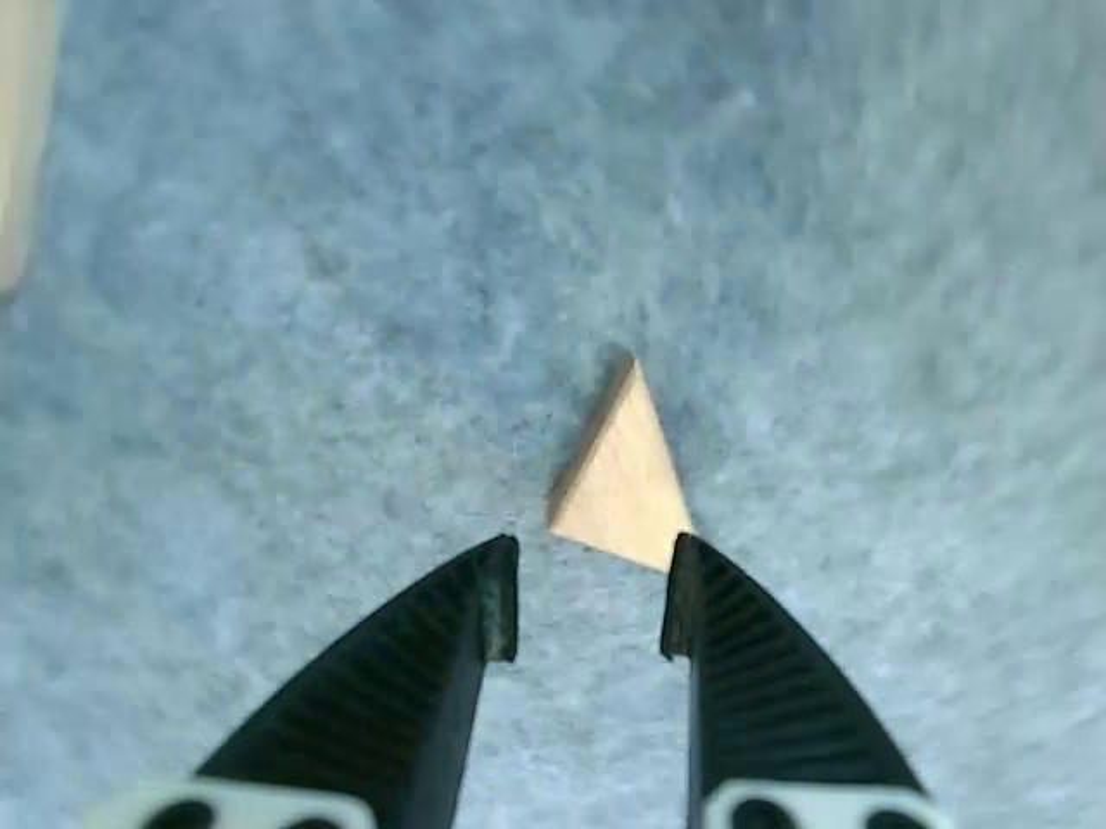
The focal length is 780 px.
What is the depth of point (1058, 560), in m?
0.16
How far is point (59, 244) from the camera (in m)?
0.12
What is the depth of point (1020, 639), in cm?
16.7
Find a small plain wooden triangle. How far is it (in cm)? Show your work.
Position in the image: (616, 501)
Edges: (583, 440), (682, 494)
Size in the image = √((682 − 583)² + (494 − 440)²) = 113 px
Real size ≈ 2.2 cm
Distance from the camera = focal length × real size / size in the image = 780 × 2.2 / 113 = 15.2 cm
